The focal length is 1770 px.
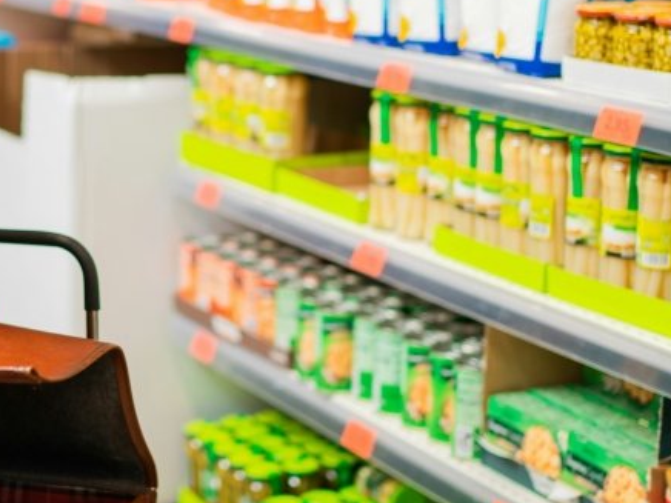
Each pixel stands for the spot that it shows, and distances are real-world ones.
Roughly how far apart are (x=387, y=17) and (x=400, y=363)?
0.62m

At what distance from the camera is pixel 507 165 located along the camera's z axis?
287cm

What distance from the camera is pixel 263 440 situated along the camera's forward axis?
378 centimetres

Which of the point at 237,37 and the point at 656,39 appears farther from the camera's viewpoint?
the point at 237,37

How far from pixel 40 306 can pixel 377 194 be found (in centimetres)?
102

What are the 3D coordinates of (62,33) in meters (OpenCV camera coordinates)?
(-0.86, -0.69, 5.55)

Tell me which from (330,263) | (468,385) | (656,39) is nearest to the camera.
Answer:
(656,39)

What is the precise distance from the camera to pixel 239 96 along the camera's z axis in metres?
3.67

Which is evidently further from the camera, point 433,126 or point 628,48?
point 433,126

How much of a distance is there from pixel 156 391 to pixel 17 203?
20.9 inches

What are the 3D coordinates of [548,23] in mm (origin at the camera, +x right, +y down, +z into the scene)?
(322, -348, 2746)

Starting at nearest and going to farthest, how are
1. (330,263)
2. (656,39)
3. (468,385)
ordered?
(656,39) → (468,385) → (330,263)

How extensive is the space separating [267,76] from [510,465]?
1057 mm

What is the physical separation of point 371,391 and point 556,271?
2.09 feet

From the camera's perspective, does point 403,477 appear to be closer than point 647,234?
No

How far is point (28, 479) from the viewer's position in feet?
6.54

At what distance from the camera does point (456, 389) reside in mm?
3020

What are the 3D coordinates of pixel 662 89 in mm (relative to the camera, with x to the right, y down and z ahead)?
(441, -221, 2469)

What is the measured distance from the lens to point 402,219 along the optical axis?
125 inches

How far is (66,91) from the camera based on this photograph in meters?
3.71

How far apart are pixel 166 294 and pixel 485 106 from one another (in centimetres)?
131

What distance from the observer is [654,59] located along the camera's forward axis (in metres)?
2.50

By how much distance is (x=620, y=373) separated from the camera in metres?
2.54
